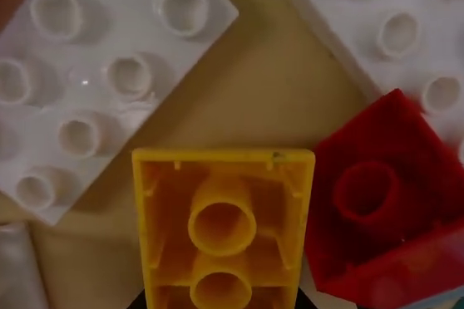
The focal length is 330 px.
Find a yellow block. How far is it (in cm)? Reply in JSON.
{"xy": [223, 213], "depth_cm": 7.0}
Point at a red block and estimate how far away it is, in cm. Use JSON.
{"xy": [391, 240], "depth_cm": 6.9}
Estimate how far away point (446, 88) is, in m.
0.071
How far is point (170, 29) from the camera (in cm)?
6.4
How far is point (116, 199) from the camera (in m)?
0.087
